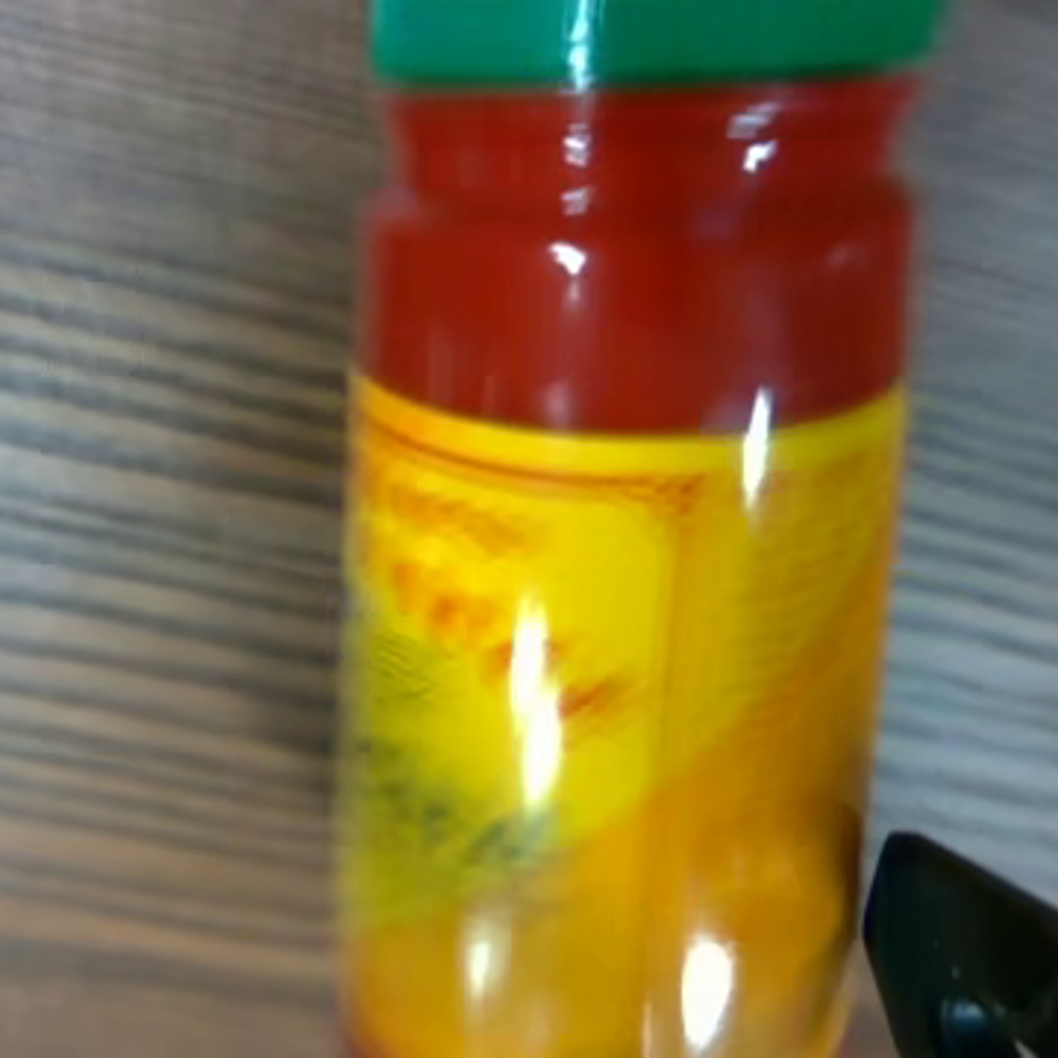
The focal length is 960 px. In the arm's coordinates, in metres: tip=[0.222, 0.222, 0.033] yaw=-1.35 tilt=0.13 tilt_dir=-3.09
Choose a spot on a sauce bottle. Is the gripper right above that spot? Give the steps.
Sauce bottle: at (630, 407)
Going straight down, the gripper lands at: (406, 872)
Offset right in the image ≈ 0.019 m
Offset up in the image ≈ 0.045 m
Image right, in the arm's axes = (cos(yaw), sin(yaw)) = (cos(-1.35), sin(-1.35)) = (0.219, -0.976)
Image up, in the arm's axes = (-sin(yaw), cos(yaw)) = (0.976, 0.219)
Move = offset right × image right + offset up × image up = 0.019 × (0.219, -0.976) + 0.045 × (0.976, 0.219) = (0.048, -0.009) m
Target = tip + move = (0.222, 0.222) + (0.048, -0.009) = (0.270, 0.213) m
Distance to move = √(0.048² + (-0.009)²) = 0.049 m
Lined up (within 0.02 m)? 0.049 ≥ 0.02, so no
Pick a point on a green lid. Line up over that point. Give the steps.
Green lid: at (448, 42)
Going straight down, the gripper lands at: (406, 872)
Offset right in the image ≈ 0.003 m
Offset up in the image ≈ 0.072 m
Image right, in the arm's axes = (cos(yaw), sin(yaw)) = (cos(-1.35), sin(-1.35)) = (0.219, -0.976)
Image up, in the arm's axes = (-sin(yaw), cos(yaw)) = (0.976, 0.219)
Move = offset right × image right + offset up × image up = 0.003 × (0.219, -0.976) + 0.072 × (0.976, 0.219) = (0.071, 0.013) m
Target = tip + move = (0.222, 0.222) + (0.071, 0.013) = (0.293, 0.235) m
Distance to move = √(0.071² + 0.013²) = 0.072 m
Already lined up (within 0.02 m)? 0.072 ≥ 0.02, so no
